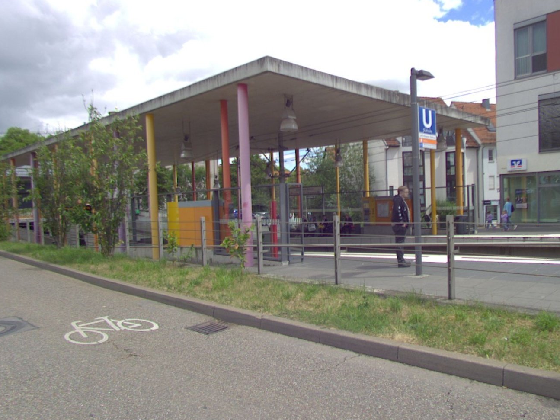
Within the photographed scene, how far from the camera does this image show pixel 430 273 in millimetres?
8535

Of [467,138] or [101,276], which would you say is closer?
[101,276]

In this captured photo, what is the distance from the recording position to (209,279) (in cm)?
840

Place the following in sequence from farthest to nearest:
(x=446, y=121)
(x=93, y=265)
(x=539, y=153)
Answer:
(x=539, y=153)
(x=446, y=121)
(x=93, y=265)

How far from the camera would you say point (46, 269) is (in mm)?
11597

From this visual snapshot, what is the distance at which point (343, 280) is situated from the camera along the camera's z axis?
873 cm

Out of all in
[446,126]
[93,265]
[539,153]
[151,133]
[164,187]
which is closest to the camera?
[93,265]

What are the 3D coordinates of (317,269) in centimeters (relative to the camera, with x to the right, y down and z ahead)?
(94, 142, 1060)

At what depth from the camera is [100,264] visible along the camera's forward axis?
11.2 m

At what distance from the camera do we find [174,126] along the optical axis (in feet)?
62.4

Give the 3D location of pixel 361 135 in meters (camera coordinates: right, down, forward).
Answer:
(4.32, -3.82, 22.45)

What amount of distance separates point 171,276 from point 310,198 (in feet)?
89.4

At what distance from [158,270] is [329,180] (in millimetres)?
33613

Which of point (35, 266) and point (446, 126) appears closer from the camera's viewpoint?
point (35, 266)

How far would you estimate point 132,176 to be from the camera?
11.9 m

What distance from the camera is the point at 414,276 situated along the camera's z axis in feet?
27.4

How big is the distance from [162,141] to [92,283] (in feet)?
50.3

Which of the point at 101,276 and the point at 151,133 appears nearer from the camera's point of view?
the point at 101,276

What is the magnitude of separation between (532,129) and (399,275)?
18018mm

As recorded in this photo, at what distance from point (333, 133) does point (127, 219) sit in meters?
11.7

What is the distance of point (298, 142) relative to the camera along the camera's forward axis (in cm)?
2483

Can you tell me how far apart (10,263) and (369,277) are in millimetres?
11285

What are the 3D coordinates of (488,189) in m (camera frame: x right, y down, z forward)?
(21.28, -2.05, 42.30)
